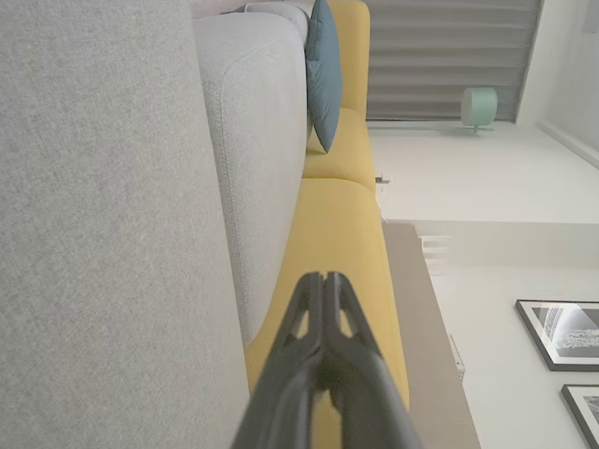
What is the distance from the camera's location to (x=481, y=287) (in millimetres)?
2020

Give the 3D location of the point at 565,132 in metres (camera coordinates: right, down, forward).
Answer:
(2.195, -0.763, 3.291)

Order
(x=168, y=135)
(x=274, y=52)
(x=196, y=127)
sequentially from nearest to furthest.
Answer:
(x=168, y=135), (x=196, y=127), (x=274, y=52)

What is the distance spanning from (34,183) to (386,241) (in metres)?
1.827

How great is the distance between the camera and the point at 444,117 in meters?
3.752

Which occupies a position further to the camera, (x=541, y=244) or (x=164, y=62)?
(x=541, y=244)

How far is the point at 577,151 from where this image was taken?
9.672 ft

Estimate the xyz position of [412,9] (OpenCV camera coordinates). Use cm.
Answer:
(92.2, -174.6, 337.5)

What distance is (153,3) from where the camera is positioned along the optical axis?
0.963 ft

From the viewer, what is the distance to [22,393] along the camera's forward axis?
16.9 centimetres

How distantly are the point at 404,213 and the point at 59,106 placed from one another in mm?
2078

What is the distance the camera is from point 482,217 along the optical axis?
2100 mm

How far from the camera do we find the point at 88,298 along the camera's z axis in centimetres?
20.9

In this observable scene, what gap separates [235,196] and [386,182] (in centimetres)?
198.3

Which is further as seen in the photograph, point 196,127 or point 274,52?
point 274,52

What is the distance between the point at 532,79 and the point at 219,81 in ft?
12.270

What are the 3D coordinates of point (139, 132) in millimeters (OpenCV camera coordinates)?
(-99, -57, 264)

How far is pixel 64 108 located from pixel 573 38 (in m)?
4.166

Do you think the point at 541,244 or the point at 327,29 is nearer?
the point at 327,29

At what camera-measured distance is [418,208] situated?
2210mm

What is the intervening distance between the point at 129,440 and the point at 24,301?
0.125 metres

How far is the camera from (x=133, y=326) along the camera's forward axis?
0.823ft

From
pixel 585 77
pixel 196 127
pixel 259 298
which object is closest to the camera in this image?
pixel 196 127
